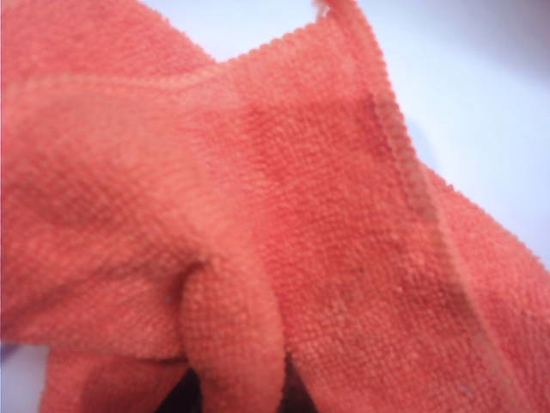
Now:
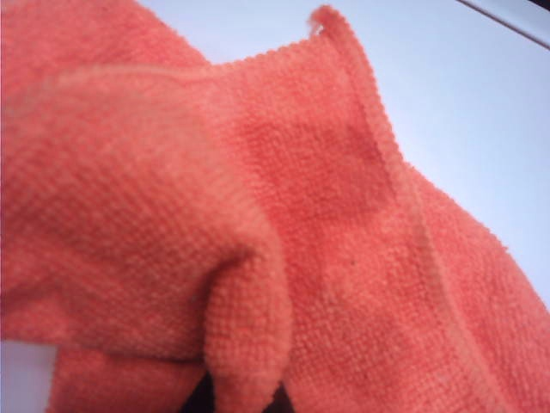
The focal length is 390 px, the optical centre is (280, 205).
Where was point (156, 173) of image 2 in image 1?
moved
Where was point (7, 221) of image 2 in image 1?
out of view
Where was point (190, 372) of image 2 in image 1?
moved
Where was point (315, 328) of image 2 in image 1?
moved
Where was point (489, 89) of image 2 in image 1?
out of view
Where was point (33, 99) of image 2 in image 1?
out of view
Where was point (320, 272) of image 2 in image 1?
moved
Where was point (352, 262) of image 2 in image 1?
moved
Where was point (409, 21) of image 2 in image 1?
out of view
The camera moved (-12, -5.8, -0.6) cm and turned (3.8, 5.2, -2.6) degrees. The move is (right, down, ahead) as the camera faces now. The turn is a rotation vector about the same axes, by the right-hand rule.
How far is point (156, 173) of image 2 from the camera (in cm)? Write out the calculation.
Match in image 1: it moved, so can't triangulate
Depth by eye ≈ 8.2 cm
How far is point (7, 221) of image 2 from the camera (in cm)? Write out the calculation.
Match in image 1: out of view, so can't triangulate
Depth by eye ≈ 8.0 cm
